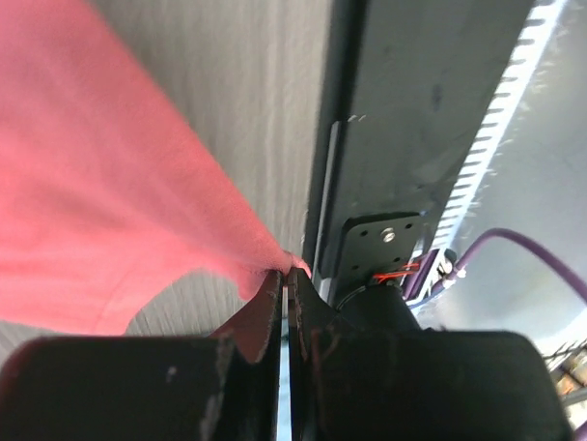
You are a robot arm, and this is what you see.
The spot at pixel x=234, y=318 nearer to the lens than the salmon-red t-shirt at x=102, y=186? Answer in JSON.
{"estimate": true}

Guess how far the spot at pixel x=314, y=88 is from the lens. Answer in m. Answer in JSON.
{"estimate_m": 0.21}

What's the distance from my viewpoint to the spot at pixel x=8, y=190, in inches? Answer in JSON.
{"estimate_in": 8}

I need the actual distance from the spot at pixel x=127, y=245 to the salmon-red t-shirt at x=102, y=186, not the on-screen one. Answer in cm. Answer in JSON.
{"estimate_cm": 5}

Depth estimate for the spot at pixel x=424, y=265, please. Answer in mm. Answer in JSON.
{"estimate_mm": 365}

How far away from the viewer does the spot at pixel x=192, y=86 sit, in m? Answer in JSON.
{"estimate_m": 0.19}

